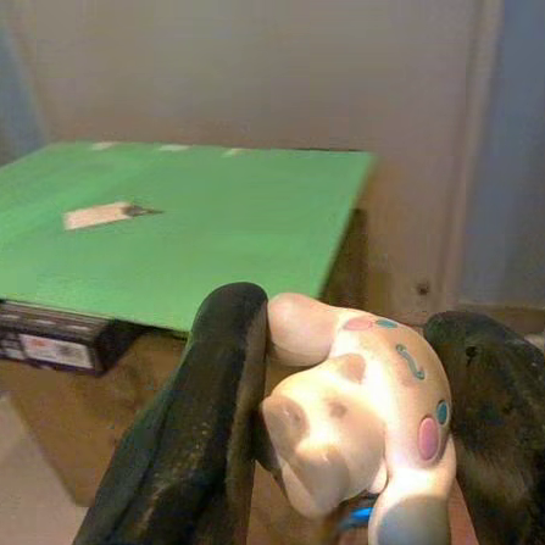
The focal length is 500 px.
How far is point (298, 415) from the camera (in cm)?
7.6
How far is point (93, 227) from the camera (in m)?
0.616
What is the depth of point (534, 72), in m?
0.833
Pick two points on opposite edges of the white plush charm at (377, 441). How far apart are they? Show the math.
Actual span ≈ 3.3 cm
Edge pixels: (262, 433), (455, 447)
Apparent span = √((455 − 262)² + (447 − 433)²) = 194 px
